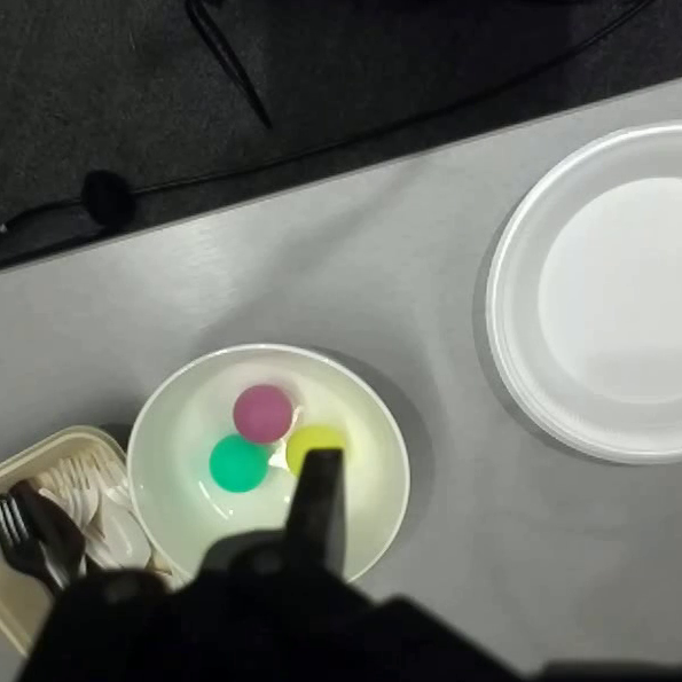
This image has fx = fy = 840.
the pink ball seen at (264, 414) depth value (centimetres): 54.5
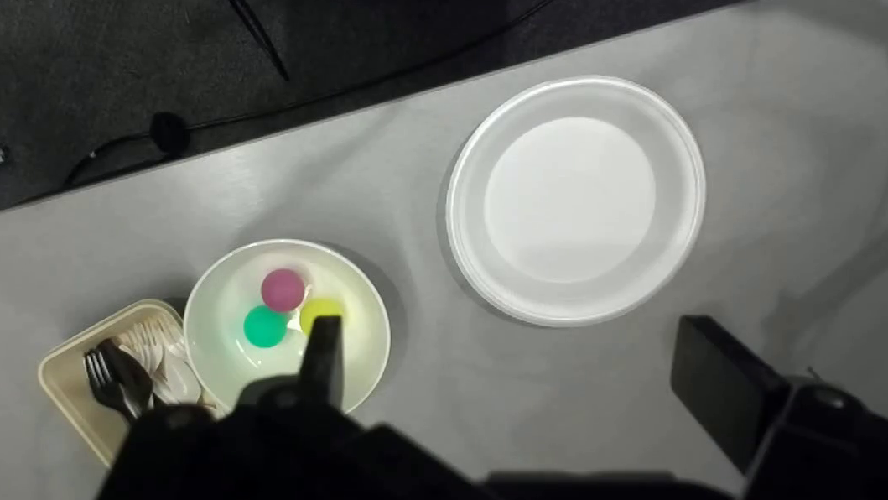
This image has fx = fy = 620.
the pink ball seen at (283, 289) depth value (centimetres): 54.5
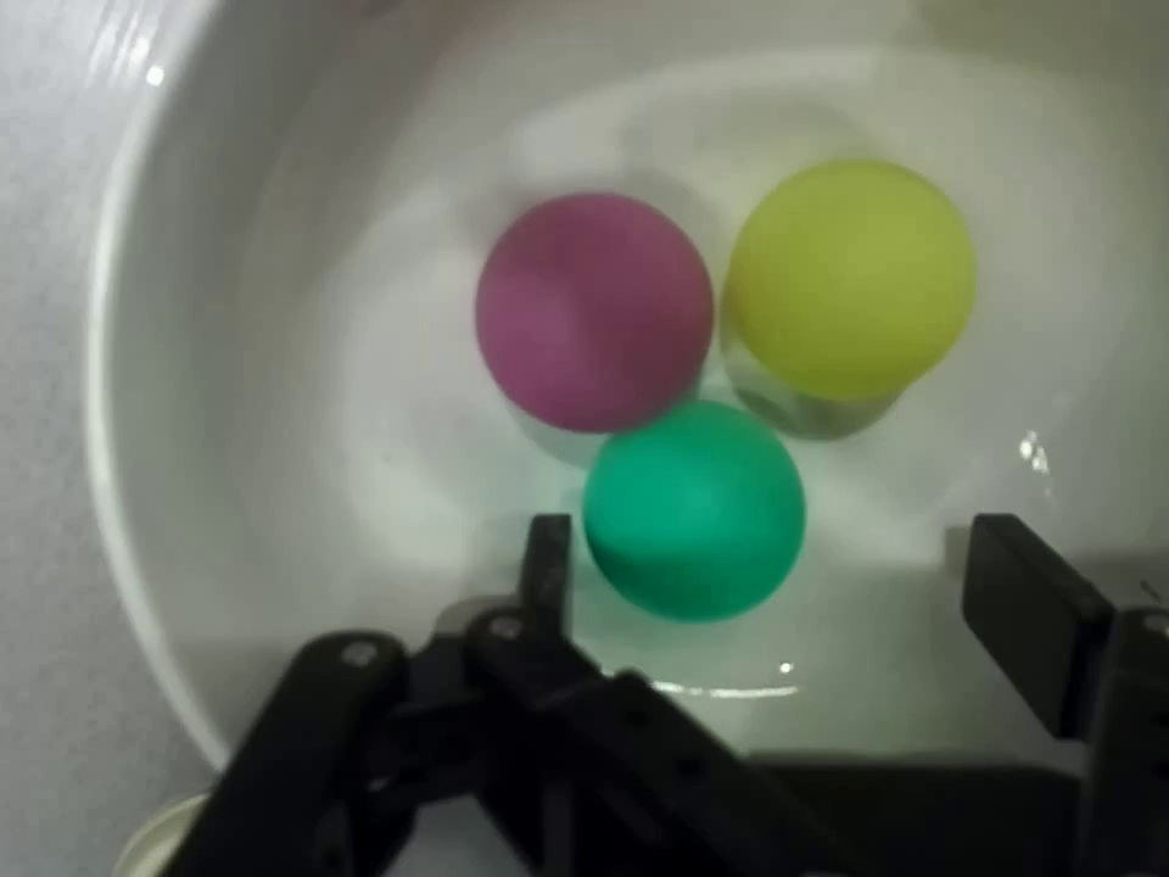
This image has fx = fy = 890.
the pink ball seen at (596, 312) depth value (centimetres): 13.5
